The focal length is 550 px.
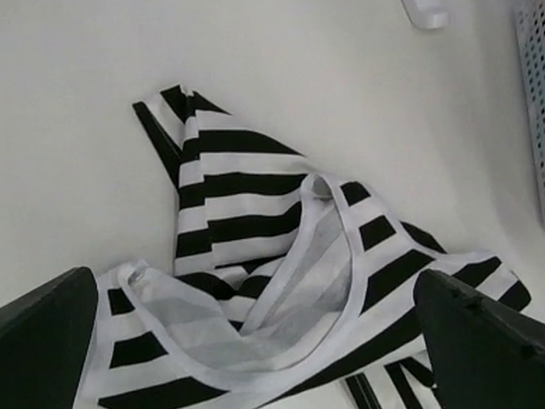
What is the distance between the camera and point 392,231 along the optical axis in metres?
0.469

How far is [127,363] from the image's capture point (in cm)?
38.7

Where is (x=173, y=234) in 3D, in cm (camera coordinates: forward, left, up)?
(45.5, 8.2, -2.5)

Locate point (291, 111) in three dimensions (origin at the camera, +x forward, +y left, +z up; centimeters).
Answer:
(51.5, -1.8, 8.7)

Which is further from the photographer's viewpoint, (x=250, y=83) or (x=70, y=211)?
(x=250, y=83)

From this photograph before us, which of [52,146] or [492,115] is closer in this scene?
[52,146]

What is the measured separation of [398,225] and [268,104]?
0.530ft

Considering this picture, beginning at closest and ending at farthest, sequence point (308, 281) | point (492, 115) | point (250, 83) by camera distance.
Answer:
point (308, 281) → point (250, 83) → point (492, 115)

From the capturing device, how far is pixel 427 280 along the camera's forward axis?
0.471 ft

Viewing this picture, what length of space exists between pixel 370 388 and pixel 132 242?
230 mm

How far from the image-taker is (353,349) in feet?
1.314

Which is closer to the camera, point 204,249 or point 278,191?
point 204,249

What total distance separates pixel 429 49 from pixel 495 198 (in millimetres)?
170

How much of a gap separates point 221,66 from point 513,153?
1.031ft

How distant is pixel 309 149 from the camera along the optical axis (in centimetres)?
51.0

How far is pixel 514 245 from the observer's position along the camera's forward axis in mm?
542

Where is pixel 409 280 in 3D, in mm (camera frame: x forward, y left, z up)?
(439, -110, -61)

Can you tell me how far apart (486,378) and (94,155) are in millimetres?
405

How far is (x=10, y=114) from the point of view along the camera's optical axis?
1.463 feet

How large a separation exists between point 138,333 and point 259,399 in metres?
0.099

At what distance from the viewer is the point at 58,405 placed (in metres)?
0.120

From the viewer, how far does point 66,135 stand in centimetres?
45.3

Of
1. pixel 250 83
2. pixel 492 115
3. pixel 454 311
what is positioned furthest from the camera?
pixel 492 115
